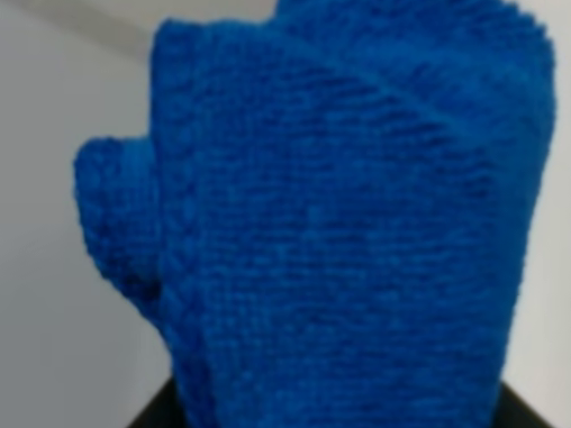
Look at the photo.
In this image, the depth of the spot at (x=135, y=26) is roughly 21.3 in.
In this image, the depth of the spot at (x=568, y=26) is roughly 14.3 in.
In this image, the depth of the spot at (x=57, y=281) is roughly 20.1 in.
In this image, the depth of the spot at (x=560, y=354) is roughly 13.5 in.
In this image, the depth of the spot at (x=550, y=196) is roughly 14.0 in.
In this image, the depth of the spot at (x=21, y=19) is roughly 20.8 in.
